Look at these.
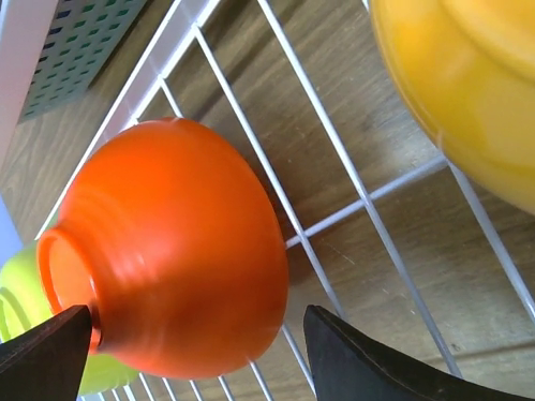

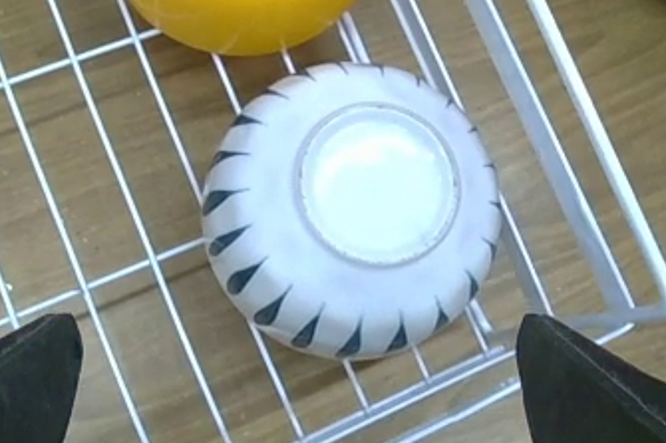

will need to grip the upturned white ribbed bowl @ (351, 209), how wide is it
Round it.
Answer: 10 cm
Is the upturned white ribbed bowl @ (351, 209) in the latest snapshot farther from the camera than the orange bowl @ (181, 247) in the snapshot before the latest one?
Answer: yes
